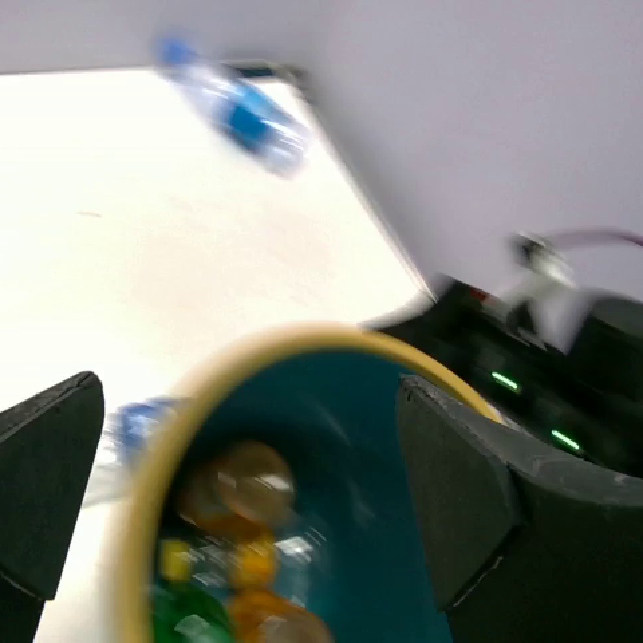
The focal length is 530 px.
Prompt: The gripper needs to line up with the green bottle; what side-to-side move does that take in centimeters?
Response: 4.7 centimetres left.

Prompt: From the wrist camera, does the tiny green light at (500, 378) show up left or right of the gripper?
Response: Right.

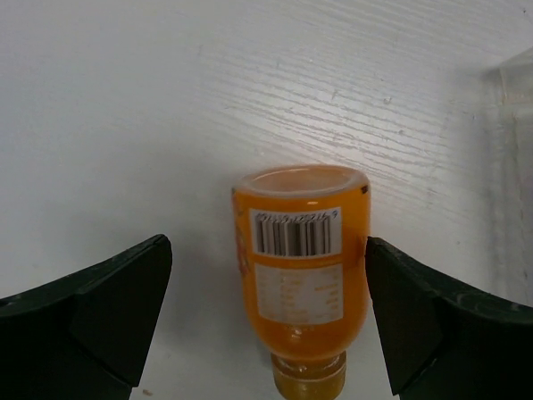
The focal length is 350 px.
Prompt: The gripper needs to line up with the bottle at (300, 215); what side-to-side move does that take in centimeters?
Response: 1.4 centimetres right.

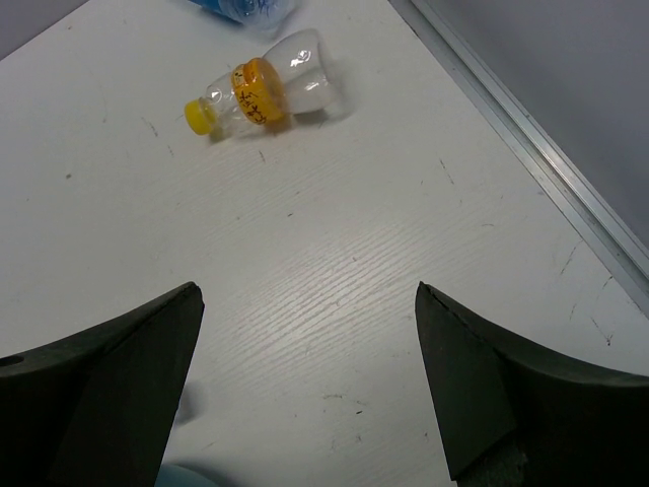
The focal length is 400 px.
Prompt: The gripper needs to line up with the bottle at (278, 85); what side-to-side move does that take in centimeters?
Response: 3.7 centimetres left.

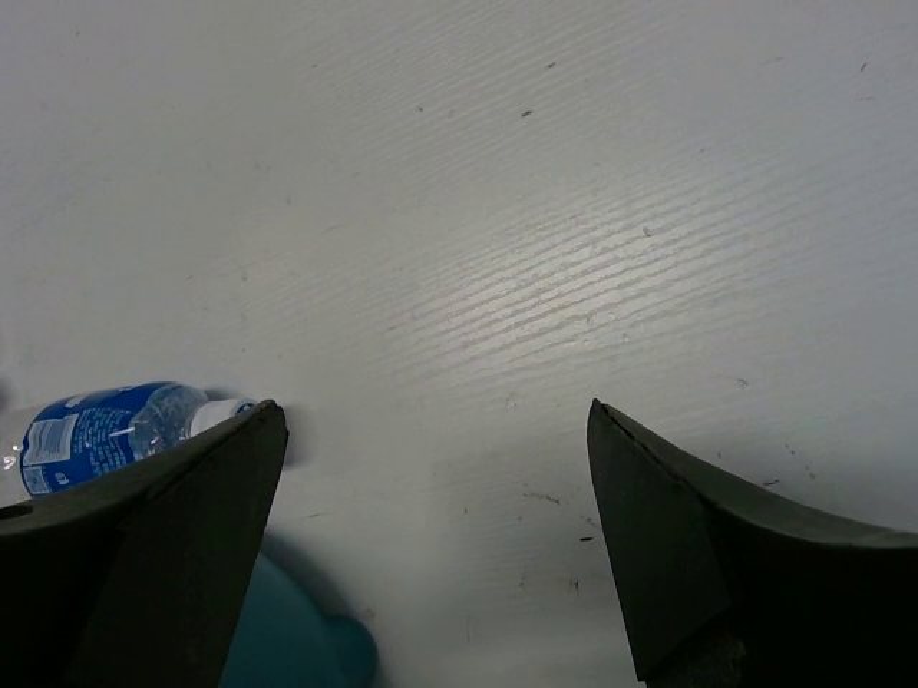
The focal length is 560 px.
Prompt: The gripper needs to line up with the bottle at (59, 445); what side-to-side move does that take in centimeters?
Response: 17.6 centimetres left.

